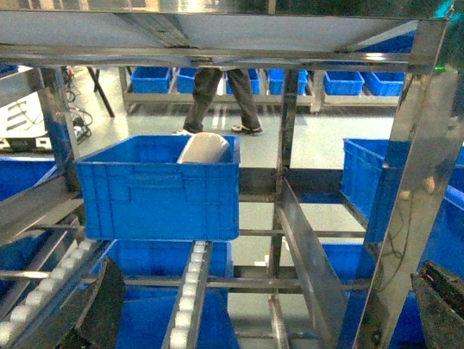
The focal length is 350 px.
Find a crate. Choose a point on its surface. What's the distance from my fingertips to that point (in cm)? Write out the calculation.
Where the fingertips would meet: at (272, 280), depth: about 10.0 cm
Crate: at (141, 196), depth: about 67.2 cm
Forward = object depth - fingertip depth = 67.2 - 10.0 = 57.2 cm
Right of the fingertips: about -20.0 cm
Down from the fingertips: about -3.1 cm
Total distance = sqrt(forward^2 + right^2 + down^2) = sqrt(57.2^2 + (-20.0)^2 + (-3.1)^2) = 60.7 cm
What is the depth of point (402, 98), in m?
0.261
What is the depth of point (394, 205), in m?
0.279
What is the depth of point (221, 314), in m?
1.017
